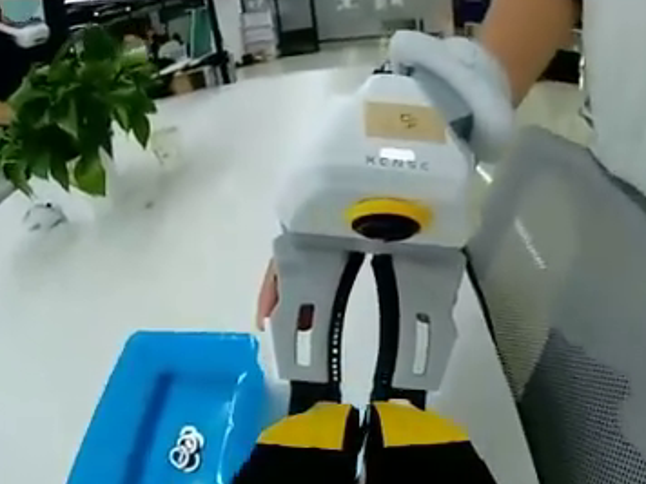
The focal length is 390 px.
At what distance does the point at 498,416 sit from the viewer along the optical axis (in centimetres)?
24.7

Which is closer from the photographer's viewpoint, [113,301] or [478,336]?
[478,336]

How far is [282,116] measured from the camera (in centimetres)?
99.2

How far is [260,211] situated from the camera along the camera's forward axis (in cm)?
56.4

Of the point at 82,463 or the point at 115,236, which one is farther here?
the point at 115,236

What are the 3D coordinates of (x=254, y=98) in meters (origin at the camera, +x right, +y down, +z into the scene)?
(-0.245, -0.498, 1.263)

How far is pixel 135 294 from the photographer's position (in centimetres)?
43.5

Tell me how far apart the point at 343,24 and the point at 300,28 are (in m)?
0.709

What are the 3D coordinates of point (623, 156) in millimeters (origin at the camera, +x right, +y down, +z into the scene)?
(225, -64, 219)

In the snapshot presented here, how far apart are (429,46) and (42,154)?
595 millimetres

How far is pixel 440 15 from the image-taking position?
16.638 feet

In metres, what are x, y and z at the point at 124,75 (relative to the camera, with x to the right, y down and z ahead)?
(-0.338, -0.273, 0.535)

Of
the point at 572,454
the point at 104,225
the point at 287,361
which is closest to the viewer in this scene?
the point at 287,361

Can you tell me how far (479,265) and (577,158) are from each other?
167 millimetres

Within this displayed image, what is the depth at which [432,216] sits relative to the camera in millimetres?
119

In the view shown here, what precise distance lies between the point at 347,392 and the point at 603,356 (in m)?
0.217

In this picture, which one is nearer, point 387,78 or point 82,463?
point 387,78

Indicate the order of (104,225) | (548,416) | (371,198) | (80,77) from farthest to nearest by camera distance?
(104,225)
(80,77)
(548,416)
(371,198)

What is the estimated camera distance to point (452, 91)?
0.124 metres

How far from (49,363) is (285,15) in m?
6.309

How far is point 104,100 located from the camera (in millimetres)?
512

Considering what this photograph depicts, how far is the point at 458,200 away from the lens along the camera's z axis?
114 millimetres

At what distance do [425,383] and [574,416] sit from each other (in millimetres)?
208
